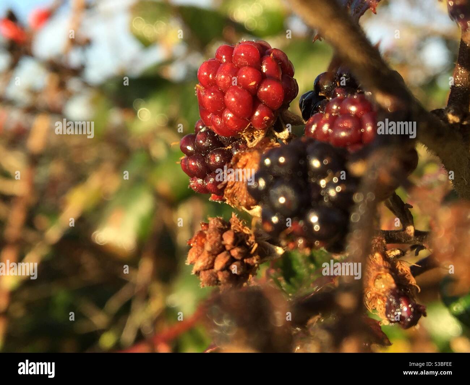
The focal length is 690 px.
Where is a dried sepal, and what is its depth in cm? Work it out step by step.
Location: (243, 173)
Opposite edges: (233, 206), (264, 138)
Size in the image = sqrt((264 - 233)^2 + (206 - 138)^2) = 75 px
Real size: about 1.2 cm
Distance from the camera = focal length * real size / size in the image = 690 * 1.2 / 75 = 11.0 cm
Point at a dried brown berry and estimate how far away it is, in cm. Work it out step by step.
Location: (227, 253)
Opposite edges: (187, 255), (280, 250)
Size in the image = sqrt((280 - 187)^2 + (255 - 250)^2) = 93 px
Real size: about 1.5 cm
Distance from the camera = focal length * real size / size in the image = 690 * 1.5 / 93 = 11.1 cm
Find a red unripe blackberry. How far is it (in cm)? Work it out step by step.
Location: (244, 86)
Opposite edges: (200, 114), (288, 60)
Size in the image = sqrt((288 - 200)^2 + (114 - 60)^2) = 103 px
Real size: about 1.8 cm
Distance from the camera = focal length * real size / size in the image = 690 * 1.8 / 103 = 12.1 cm
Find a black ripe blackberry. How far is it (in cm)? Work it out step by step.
Location: (305, 194)
Opposite edges: (288, 144), (327, 248)
Size in the image = sqrt((327 - 288)^2 + (248 - 144)^2) = 111 px
Real size: about 1.6 cm
Distance from the camera = focal length * real size / size in the image = 690 * 1.6 / 111 = 9.9 cm
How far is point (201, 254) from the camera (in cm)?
11.4
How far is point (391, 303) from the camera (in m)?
0.113
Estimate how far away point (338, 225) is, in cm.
9.9
